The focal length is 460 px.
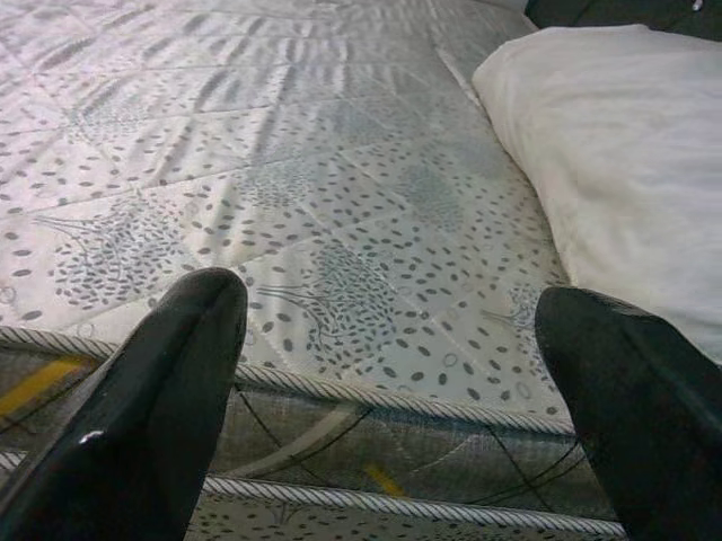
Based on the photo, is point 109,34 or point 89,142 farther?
point 109,34

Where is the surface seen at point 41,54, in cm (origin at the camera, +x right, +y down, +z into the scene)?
(-32.0, -21.1, 45.0)

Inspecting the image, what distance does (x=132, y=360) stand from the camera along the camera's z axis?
0.065 m

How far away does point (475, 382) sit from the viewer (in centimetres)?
28.0

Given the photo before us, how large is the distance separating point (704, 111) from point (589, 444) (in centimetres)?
35.3

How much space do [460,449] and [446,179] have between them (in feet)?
0.956

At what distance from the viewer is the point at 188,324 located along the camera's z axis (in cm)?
7.3

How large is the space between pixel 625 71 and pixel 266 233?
35.5 centimetres

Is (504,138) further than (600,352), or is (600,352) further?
(504,138)

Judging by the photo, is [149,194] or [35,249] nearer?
[35,249]

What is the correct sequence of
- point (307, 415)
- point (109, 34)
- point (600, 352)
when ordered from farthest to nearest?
1. point (109, 34)
2. point (307, 415)
3. point (600, 352)

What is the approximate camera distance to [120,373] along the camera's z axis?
0.062m

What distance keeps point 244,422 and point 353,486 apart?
0.259 ft

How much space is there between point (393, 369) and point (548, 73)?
1.325 ft

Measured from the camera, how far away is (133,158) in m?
0.361

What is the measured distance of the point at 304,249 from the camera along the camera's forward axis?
0.329m

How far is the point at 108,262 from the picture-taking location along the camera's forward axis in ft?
0.910

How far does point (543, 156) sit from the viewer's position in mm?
434

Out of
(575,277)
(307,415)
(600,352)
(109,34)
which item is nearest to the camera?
(600,352)

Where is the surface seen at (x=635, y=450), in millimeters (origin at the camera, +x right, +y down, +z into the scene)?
(40, 27, 69)

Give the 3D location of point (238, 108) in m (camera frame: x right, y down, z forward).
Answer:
(-0.131, -0.164, 0.467)

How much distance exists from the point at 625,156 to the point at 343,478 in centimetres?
29.9

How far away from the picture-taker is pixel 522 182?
0.520 meters
